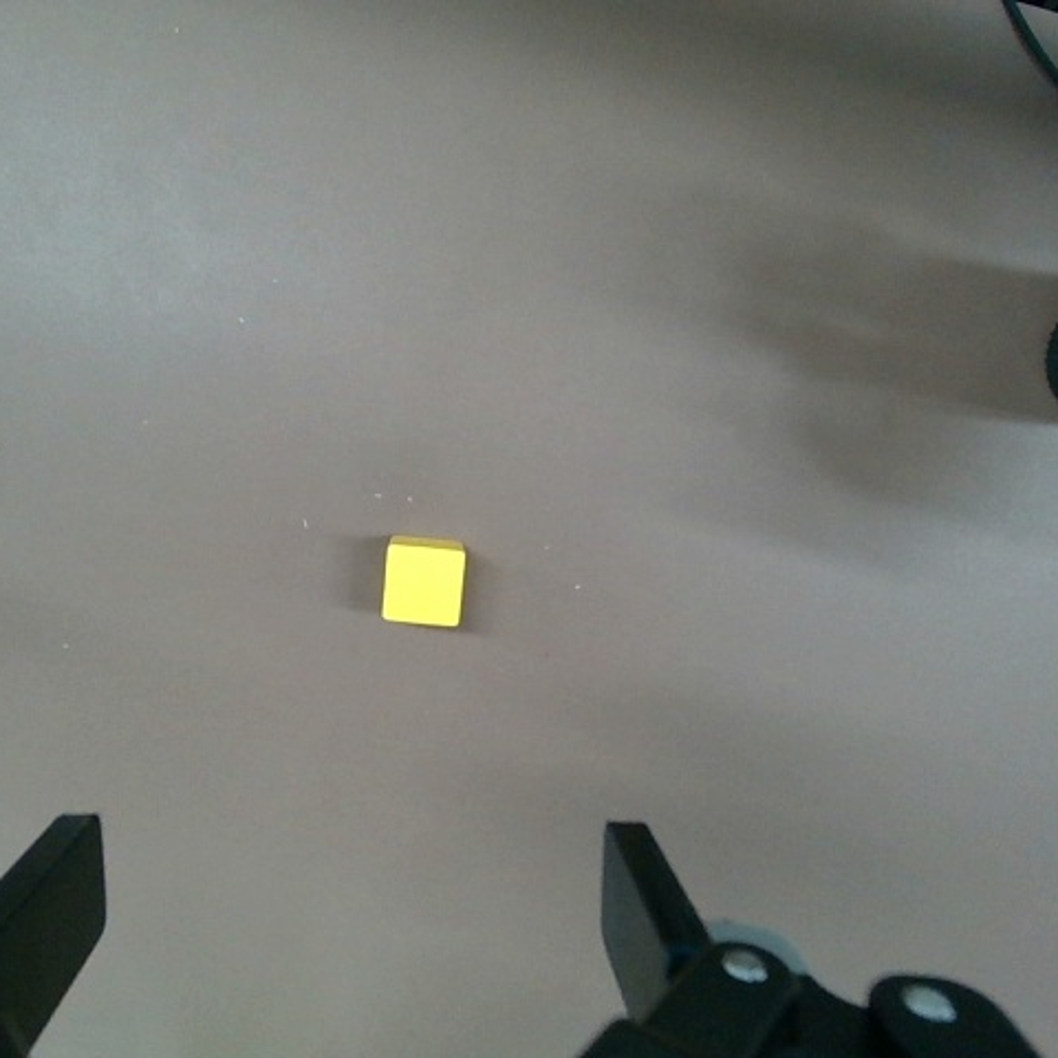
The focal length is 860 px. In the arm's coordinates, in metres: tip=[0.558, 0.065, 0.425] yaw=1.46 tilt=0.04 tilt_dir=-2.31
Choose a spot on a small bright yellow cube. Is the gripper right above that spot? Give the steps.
Small bright yellow cube: at (424, 583)
Spot straight below the gripper: (412, 570)
Offset right in the picture ≈ 0.007 m
Offset up in the picture ≈ -0.008 m
Picture right, in the arm's axes = (cos(yaw), sin(yaw)) = (cos(1.46), sin(1.46)) = (0.111, 0.994)
Picture up, in the arm's axes = (-sin(yaw), cos(yaw)) = (-0.994, 0.111)
Move = offset right × picture right + offset up × picture up = 0.007 × (0.111, 0.994) + (-0.008) × (-0.994, 0.111) = (0.009, 0.006) m
Target = tip + move = (0.558, 0.065) + (0.009, 0.006) = (0.567, 0.071) m
Length of the move = √(0.009² + 0.006²) = 0.011 m
Lined up (within 0.02 m)? 0.011 < 0.02, so yes
